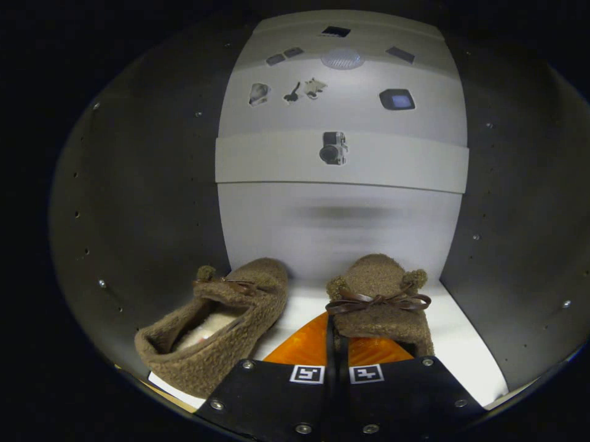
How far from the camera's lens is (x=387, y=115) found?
192 mm

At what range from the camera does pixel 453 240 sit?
21.2cm

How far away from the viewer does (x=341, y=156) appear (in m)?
0.22

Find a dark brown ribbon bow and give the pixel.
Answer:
(381, 301)

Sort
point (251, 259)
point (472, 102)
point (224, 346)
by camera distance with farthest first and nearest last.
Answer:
1. point (251, 259)
2. point (472, 102)
3. point (224, 346)

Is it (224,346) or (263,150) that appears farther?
(263,150)

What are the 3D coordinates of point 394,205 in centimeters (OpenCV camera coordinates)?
(11.8, -2.3, 22.1)

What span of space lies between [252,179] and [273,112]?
0.10 meters

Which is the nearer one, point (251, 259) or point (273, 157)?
point (273, 157)

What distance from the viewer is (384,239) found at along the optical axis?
0.24 meters

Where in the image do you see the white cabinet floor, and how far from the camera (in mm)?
(466,350), 105 mm

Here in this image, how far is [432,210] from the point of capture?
21.1cm

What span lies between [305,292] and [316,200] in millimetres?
143

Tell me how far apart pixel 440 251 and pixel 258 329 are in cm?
25.8

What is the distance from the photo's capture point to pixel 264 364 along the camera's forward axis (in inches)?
2.55

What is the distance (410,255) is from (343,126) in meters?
0.21

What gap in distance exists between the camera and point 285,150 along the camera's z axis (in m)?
0.23

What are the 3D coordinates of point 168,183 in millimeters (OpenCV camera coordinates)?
(-138, -46, 181)

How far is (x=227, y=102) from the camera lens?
23.0 cm
